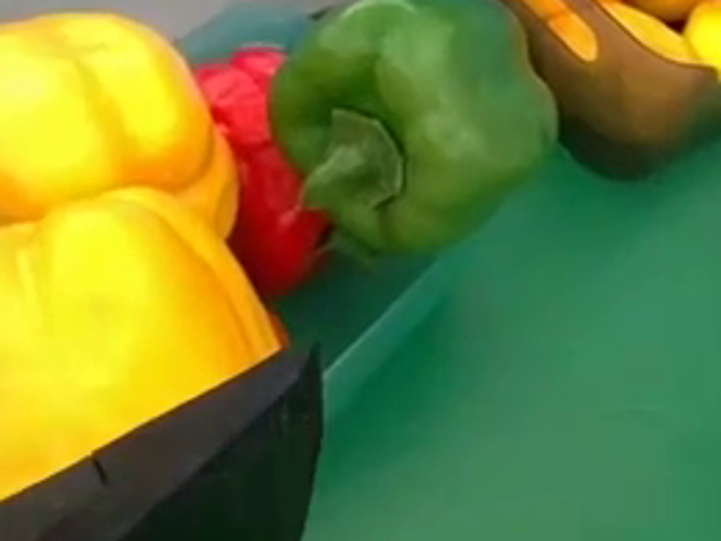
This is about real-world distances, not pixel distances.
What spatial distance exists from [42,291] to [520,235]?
228 mm

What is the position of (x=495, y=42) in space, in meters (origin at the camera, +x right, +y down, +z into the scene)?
(0.038, -0.064, 0.246)

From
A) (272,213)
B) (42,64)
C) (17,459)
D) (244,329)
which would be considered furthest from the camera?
(272,213)

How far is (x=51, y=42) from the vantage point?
244 mm

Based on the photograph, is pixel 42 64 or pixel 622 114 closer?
pixel 42 64

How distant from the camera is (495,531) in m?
0.303

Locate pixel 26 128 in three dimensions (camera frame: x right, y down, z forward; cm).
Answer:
(-8.0, -3.5, 23.0)

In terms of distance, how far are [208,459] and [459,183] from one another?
0.172 meters

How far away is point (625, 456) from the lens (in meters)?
0.321

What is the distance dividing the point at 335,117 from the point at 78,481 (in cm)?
18.6

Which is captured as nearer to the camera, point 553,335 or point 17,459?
point 17,459

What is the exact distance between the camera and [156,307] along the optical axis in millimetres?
184

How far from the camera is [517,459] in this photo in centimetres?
31.8

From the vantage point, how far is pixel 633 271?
368mm

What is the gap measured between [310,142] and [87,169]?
61 millimetres

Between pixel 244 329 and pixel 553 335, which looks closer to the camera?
pixel 244 329

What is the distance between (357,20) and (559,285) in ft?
0.541

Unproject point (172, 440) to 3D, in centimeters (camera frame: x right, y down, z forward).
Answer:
(-1.6, 1.4, 8.0)

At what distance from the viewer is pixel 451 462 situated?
0.315 metres

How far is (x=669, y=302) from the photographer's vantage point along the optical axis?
362 millimetres

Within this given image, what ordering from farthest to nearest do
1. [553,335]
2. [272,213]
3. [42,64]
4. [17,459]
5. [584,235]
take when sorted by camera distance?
[584,235]
[553,335]
[272,213]
[42,64]
[17,459]

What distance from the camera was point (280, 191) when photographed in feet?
0.940

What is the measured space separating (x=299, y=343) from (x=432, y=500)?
0.074 meters
